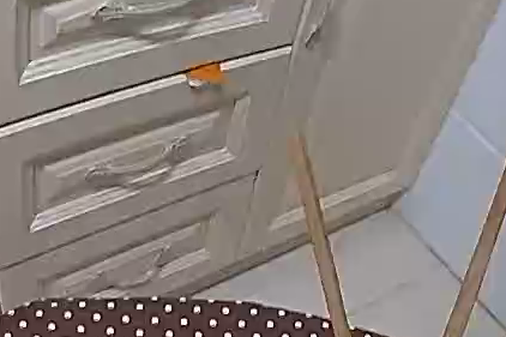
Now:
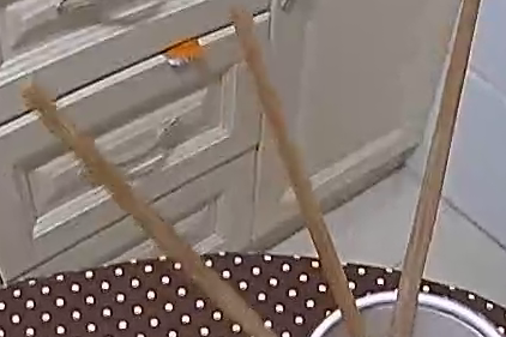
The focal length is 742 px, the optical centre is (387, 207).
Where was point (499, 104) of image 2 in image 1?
[495, 162]
